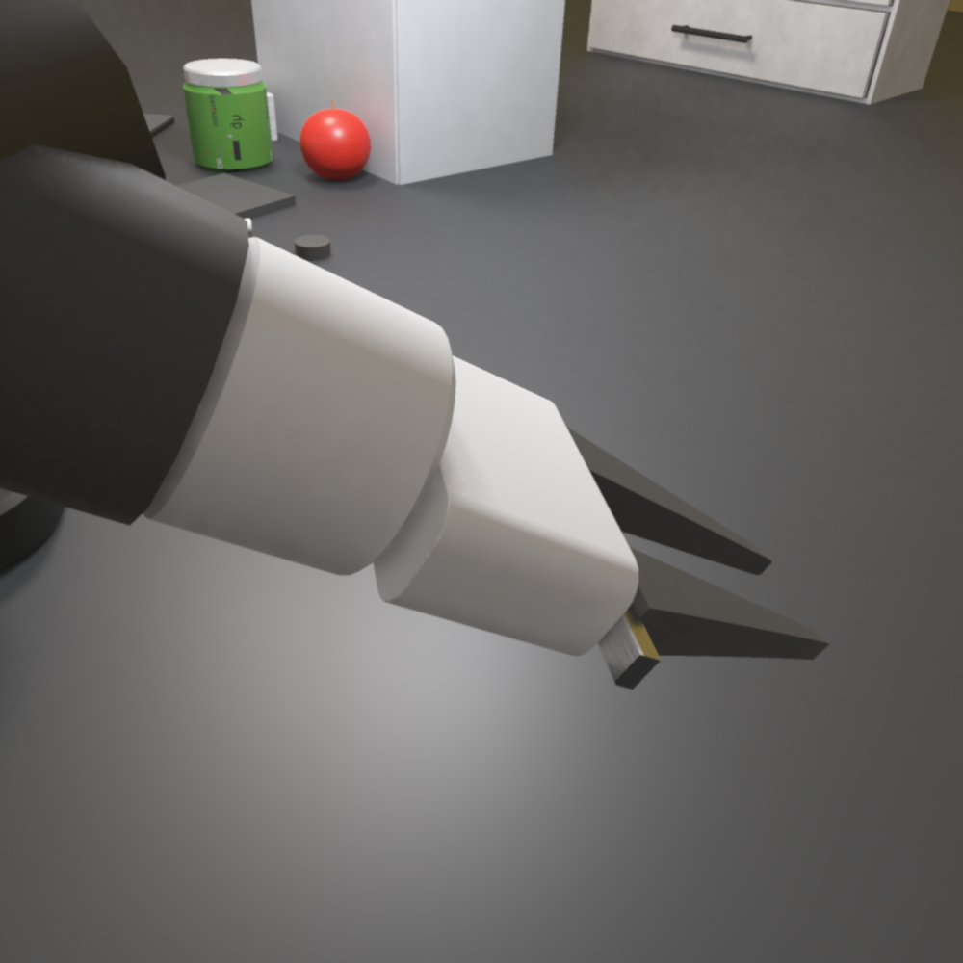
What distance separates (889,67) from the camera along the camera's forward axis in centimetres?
134.8

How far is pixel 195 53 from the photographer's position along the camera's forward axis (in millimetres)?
1488

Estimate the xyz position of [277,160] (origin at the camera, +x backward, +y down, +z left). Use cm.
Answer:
(-97.4, -36.9, 23.4)

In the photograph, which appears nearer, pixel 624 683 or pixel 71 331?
pixel 71 331

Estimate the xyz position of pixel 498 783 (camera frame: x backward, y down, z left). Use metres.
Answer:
(-0.319, 0.113, -0.006)

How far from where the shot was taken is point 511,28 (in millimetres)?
914

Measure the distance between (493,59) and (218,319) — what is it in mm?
884

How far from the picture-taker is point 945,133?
3.975ft

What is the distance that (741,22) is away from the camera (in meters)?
1.432

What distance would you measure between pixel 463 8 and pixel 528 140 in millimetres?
175

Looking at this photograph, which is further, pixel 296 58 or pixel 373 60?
pixel 296 58

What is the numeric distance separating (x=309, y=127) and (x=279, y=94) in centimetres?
20.6

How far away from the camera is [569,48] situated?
1.681 meters

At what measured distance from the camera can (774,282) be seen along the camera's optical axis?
73.2 cm

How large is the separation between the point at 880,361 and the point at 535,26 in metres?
0.569

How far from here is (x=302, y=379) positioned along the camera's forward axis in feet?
0.512

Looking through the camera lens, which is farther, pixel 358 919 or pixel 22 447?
pixel 358 919
